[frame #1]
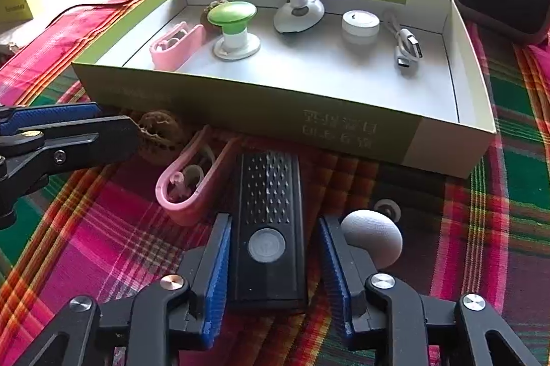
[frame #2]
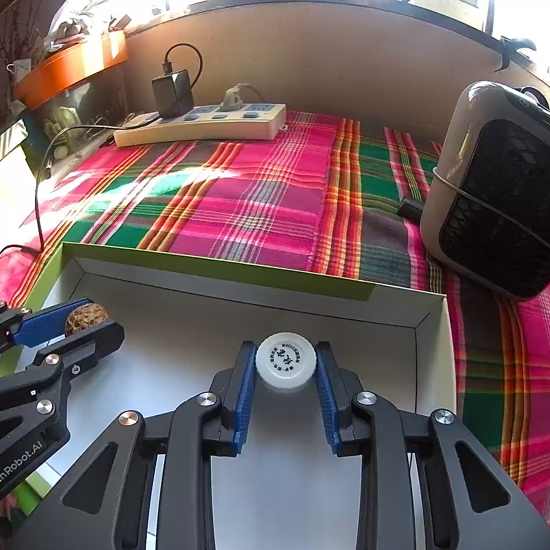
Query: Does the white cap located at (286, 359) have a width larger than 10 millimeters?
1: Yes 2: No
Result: 1
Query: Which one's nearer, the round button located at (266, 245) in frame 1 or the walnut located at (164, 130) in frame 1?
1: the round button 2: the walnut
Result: 1
